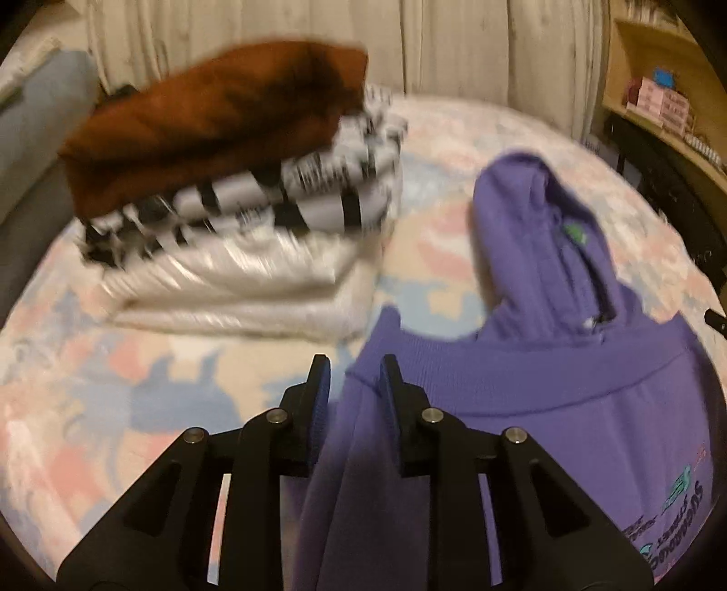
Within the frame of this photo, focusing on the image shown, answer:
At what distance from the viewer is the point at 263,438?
68 millimetres

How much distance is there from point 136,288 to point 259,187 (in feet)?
0.514

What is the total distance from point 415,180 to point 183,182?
0.337 metres

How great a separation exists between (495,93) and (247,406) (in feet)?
5.052

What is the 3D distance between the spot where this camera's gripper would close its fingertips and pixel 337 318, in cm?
8.6

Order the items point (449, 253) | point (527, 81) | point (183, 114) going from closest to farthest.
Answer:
1. point (183, 114)
2. point (449, 253)
3. point (527, 81)

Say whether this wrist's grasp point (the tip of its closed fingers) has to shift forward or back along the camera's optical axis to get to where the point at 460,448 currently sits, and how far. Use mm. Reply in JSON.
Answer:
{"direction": "back", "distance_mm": 66}

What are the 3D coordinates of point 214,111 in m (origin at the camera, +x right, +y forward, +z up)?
(-0.093, 0.135, 0.115)

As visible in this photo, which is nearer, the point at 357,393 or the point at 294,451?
the point at 294,451

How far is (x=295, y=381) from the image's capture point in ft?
0.658

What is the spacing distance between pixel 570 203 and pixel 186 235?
1.522ft

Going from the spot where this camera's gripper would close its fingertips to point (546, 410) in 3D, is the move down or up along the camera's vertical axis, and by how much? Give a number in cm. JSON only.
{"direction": "down", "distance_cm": 5.3}

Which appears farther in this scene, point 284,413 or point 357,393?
point 357,393

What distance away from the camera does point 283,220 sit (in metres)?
0.188

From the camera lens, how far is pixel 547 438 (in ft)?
0.461

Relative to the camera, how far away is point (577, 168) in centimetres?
56.2

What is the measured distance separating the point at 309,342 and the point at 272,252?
0.080 m

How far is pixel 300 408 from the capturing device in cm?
8.8

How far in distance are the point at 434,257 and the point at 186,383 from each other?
10.66 inches

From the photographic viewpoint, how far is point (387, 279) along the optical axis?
27.0 centimetres

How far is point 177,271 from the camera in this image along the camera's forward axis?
0.192m

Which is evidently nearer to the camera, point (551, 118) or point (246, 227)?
point (246, 227)

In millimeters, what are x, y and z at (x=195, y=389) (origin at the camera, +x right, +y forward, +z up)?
(-133, 189, -81)

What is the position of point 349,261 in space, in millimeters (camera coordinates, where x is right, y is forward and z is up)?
(-7, 209, 21)

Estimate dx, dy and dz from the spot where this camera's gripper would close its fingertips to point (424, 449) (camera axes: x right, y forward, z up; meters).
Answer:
(0.020, -0.060, -0.012)

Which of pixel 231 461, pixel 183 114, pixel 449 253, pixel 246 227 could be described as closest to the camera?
pixel 231 461

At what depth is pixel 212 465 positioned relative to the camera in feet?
0.203
